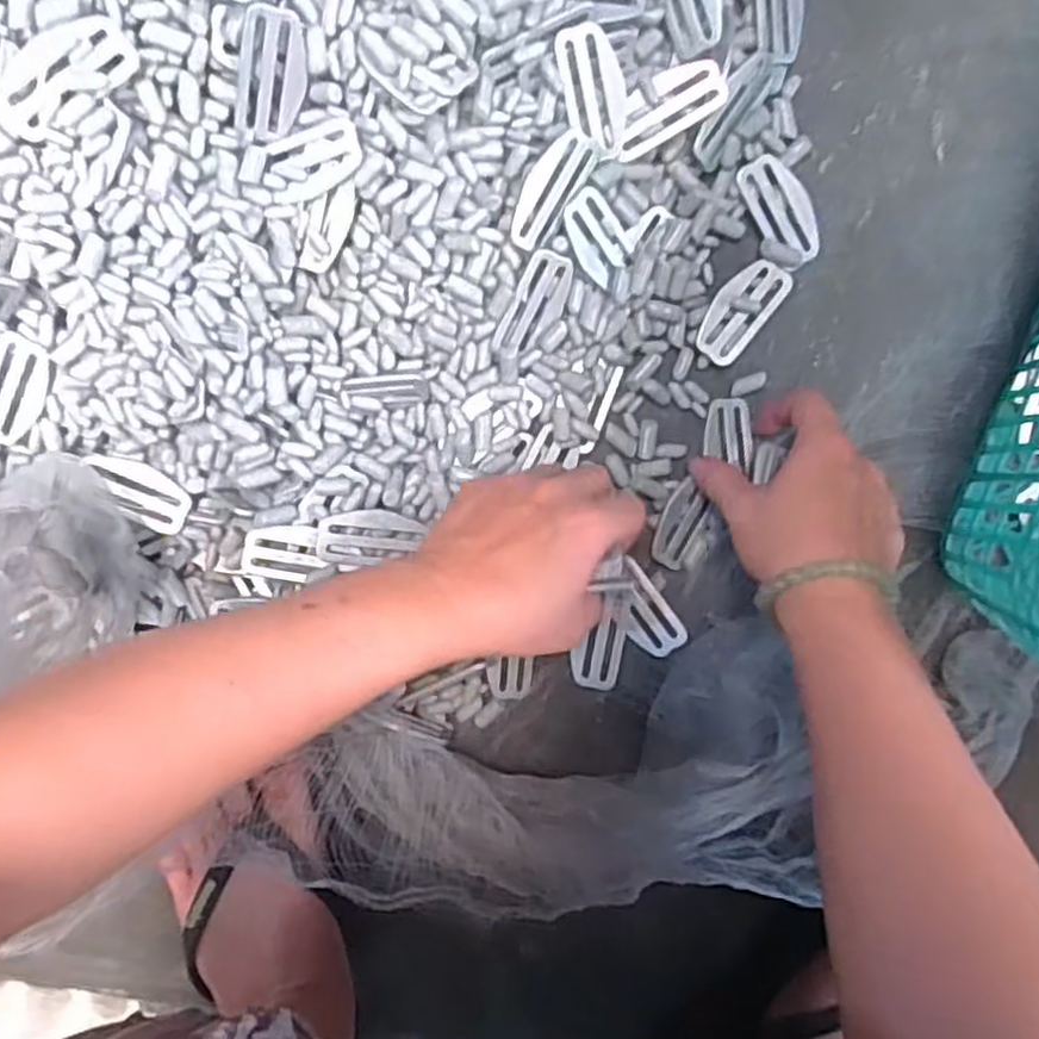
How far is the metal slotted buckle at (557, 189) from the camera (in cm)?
40.8
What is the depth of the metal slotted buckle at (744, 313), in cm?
44.4
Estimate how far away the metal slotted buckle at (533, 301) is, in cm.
43.1
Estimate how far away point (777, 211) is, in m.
0.433
